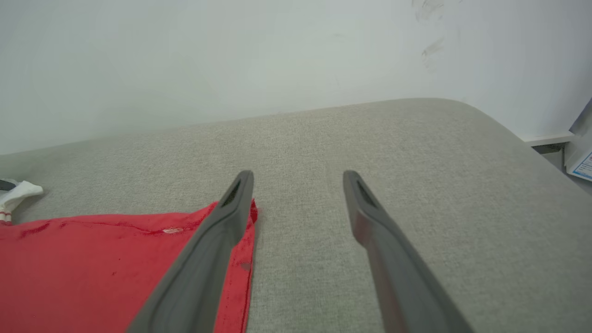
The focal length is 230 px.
Q1. From this vantage point, how far off is pixel (x=297, y=270)?
A1. 16.9 centimetres

Q2. I'd like to know which is nearer the camera: the white wall near (x=231, y=56) or pixel (x=506, y=248).
A2. pixel (x=506, y=248)

Q3. How far away from the viewer does pixel (x=535, y=192) sit?
A3. 20.5 centimetres

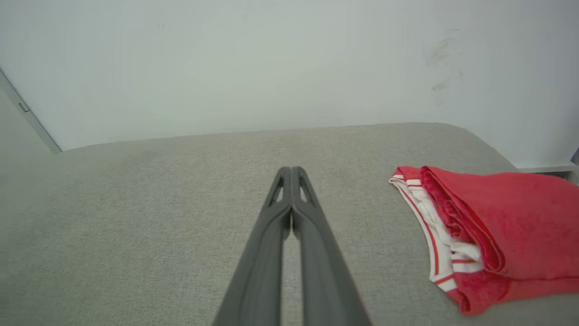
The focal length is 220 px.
Q4. From this vantage point, how far off is pixel (x=203, y=284)?
A4. 23.5 centimetres

Q5. I'd like to know which is nearer the camera: pixel (x=86, y=264) or pixel (x=341, y=69).
A5. pixel (x=86, y=264)

Q6. How far away from the viewer does the grey cushion near (x=158, y=226) sit?
A6. 30.2 centimetres

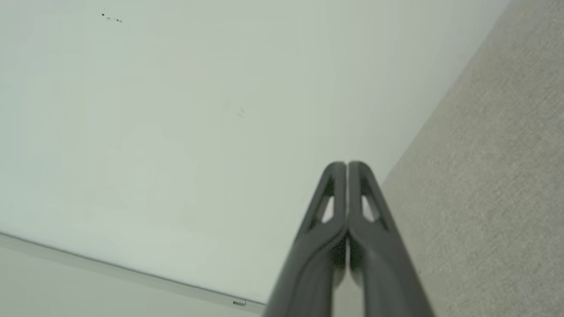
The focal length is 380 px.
Q7. From this vantage point, how far off is pixel (x=195, y=94)?
A7. 74.9 centimetres

Q8. I'd like to know which is nearer the camera: pixel (x=404, y=180) or pixel (x=47, y=140).
A8. pixel (x=404, y=180)

Q9. How far away from the viewer does pixel (x=484, y=181) sit?
A9. 27.7 centimetres

